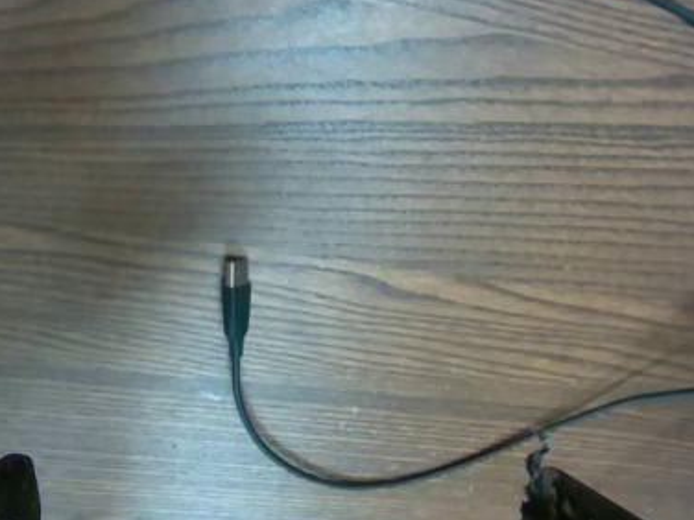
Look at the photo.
Please tell me the depth of the spot at x=274, y=246 as seen from the camera.
[A] 29.3 cm [B] 54.1 cm
A
Distance of the spot at x=314, y=480 from the lens?
[A] 14.4 cm [B] 34.2 cm [C] 22.2 cm [D] 52.6 cm
B
What is the direct line distance between the spot at x=314, y=480 and the spot at x=255, y=189?
[A] 165.5 cm [B] 17.3 cm [C] 36.7 cm [D] 77.9 cm
B
Is the distance from the camera to the spot at x=78, y=242 smaller than the distance from the camera to the spot at x=685, y=21?
[A] No [B] Yes
B
